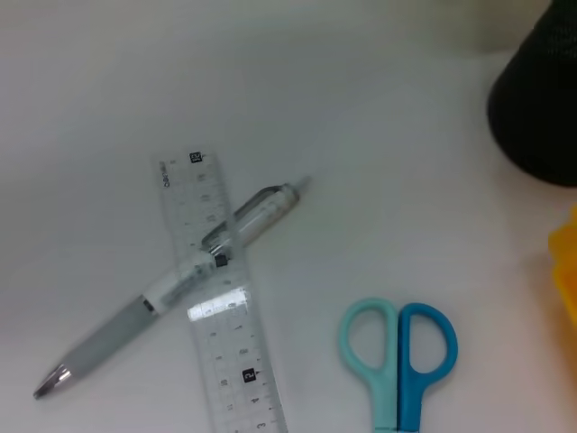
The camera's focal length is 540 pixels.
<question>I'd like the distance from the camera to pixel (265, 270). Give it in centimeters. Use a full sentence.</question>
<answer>Pixel (265, 270) is at a depth of 24.9 centimeters.</answer>
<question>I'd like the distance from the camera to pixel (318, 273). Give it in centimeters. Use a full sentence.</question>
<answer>Pixel (318, 273) is at a depth of 25.0 centimeters.</answer>
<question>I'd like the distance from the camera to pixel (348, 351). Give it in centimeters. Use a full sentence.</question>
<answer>Pixel (348, 351) is at a depth of 23.6 centimeters.</answer>
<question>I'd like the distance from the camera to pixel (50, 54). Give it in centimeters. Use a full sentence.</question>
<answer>Pixel (50, 54) is at a depth of 28.0 centimeters.</answer>
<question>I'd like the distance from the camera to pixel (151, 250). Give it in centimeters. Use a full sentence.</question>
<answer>Pixel (151, 250) is at a depth of 24.7 centimeters.</answer>
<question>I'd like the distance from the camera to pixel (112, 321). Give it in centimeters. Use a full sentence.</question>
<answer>Pixel (112, 321) is at a depth of 22.9 centimeters.</answer>
